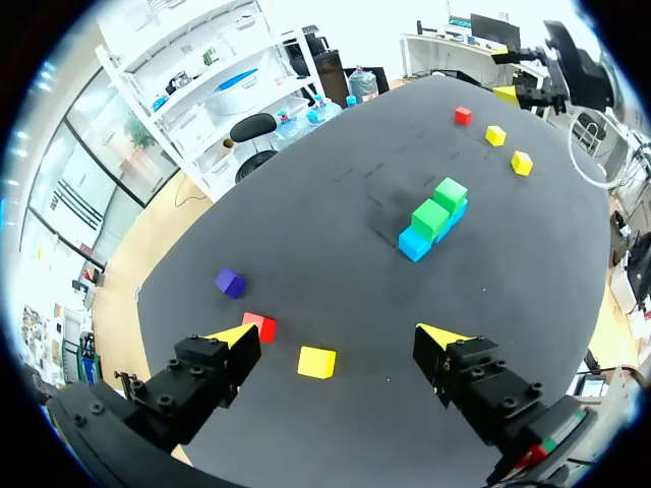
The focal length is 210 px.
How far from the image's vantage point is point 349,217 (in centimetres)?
30.0

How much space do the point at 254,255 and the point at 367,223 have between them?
0.17 metres

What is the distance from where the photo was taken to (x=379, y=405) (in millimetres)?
180

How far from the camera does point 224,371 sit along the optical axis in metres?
0.07

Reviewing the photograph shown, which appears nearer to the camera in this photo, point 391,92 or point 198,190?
point 391,92

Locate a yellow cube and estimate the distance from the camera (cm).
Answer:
[315, 362], 19.1 cm

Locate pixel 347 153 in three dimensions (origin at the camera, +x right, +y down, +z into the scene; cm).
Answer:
(2.2, -17.7, 36.9)

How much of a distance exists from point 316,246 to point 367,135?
0.26 m

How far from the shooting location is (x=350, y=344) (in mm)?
221

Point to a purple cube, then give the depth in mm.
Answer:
(230, 283), 261 mm

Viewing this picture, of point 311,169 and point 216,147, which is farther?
point 216,147

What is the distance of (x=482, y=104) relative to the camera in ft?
1.26

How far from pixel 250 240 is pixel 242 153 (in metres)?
1.29

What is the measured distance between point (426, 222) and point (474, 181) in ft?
0.56

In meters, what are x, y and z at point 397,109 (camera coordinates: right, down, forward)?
(0.147, -0.333, 0.419)

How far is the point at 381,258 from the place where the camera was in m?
0.26

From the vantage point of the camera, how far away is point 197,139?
1.04 m

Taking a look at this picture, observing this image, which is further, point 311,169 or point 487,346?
point 311,169

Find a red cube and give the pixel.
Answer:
[259,326]

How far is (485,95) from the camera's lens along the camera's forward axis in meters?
0.41
